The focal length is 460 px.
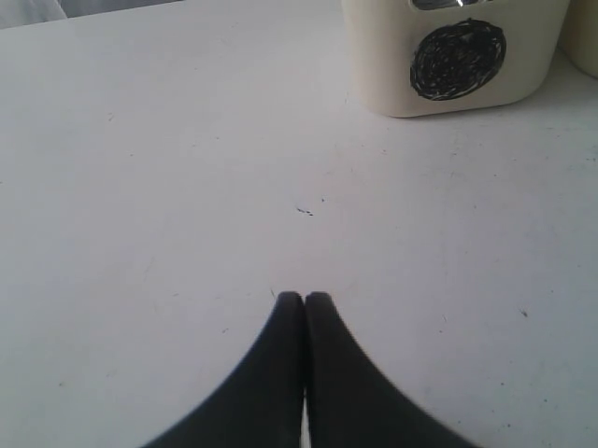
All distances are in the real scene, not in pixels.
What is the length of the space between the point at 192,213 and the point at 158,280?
60mm

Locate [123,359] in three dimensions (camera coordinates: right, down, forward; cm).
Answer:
(-9.6, 8.7, 25.7)

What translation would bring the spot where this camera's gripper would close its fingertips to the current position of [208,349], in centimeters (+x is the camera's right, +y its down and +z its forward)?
(-5.0, 4.9, 13.4)

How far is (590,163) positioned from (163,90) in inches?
15.16

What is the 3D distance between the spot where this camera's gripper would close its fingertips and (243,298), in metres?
0.16

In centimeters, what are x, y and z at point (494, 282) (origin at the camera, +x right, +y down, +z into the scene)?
(11.0, 4.4, 25.8)

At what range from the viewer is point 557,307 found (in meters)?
0.24

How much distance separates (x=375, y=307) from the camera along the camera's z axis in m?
0.26

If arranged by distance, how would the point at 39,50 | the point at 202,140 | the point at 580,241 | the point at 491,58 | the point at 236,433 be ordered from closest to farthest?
the point at 236,433 → the point at 580,241 → the point at 491,58 → the point at 202,140 → the point at 39,50

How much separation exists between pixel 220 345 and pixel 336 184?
141 millimetres

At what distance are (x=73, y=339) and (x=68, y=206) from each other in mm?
128

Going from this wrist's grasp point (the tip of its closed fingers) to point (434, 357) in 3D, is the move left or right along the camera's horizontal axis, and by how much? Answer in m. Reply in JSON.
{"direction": "right", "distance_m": 0.067}

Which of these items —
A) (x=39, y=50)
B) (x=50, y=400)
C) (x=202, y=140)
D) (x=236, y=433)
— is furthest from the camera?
(x=39, y=50)

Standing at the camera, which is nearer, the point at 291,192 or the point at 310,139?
the point at 291,192

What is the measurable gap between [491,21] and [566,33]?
11.7 centimetres

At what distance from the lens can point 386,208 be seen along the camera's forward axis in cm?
31.1

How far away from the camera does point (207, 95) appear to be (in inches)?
17.94

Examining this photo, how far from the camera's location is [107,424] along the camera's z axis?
232 millimetres

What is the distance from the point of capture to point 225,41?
0.54 metres

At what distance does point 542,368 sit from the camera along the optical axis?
221 mm

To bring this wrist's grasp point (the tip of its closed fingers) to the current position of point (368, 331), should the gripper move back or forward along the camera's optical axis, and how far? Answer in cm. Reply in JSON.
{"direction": "forward", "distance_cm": 12.8}

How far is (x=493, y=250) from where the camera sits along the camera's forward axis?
0.27m

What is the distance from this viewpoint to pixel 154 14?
63.4 cm

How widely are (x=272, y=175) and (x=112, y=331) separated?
0.506 ft

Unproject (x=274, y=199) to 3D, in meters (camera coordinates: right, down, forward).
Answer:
(-0.017, -0.003, 0.333)

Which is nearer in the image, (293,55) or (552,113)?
(552,113)
